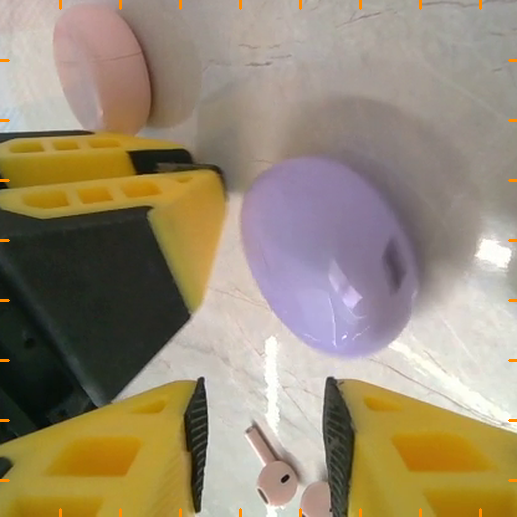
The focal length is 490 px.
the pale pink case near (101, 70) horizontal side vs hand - left
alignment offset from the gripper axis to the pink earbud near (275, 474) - 0.6 centimeters right, 10.5 centimeters down
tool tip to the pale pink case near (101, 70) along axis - 10.1 centimeters
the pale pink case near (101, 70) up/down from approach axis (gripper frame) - 4.6 centimeters up
